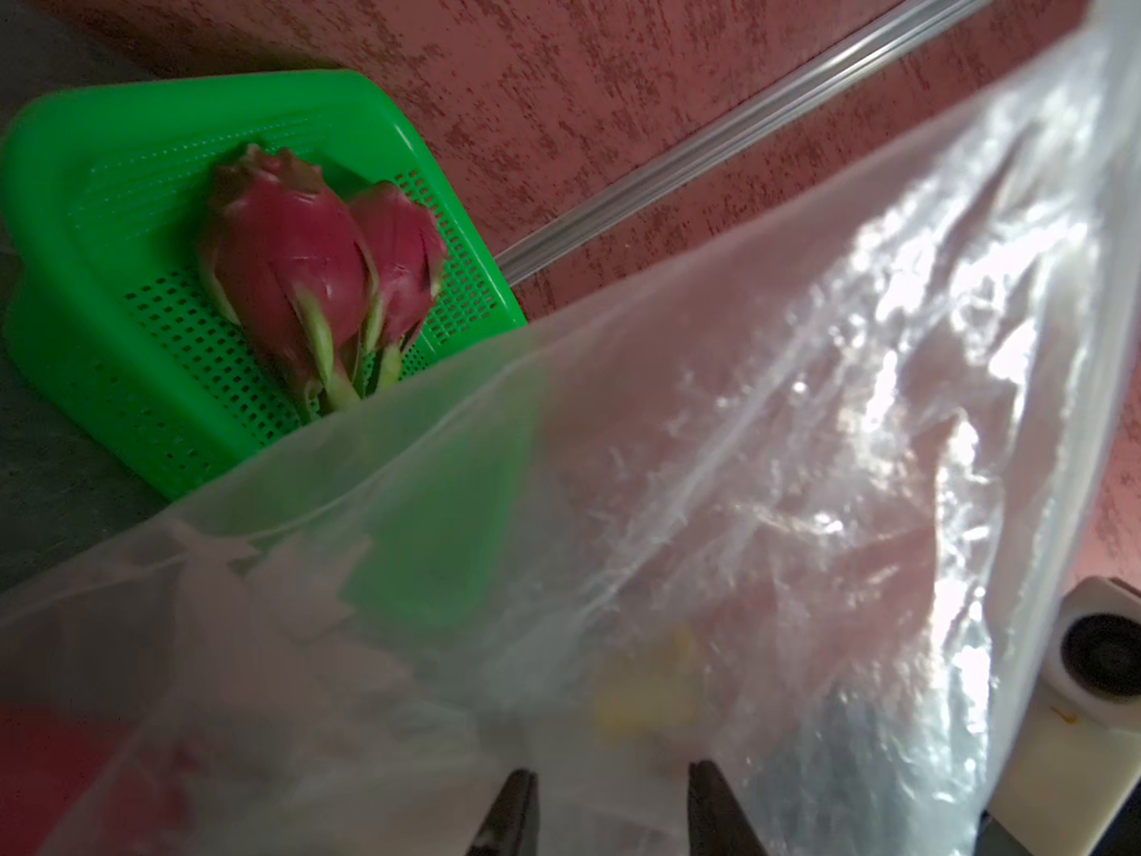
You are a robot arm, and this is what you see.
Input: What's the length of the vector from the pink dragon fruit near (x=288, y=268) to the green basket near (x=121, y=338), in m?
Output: Around 0.133 m
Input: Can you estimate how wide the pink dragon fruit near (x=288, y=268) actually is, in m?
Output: Around 0.086 m
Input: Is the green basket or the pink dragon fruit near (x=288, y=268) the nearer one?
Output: The green basket
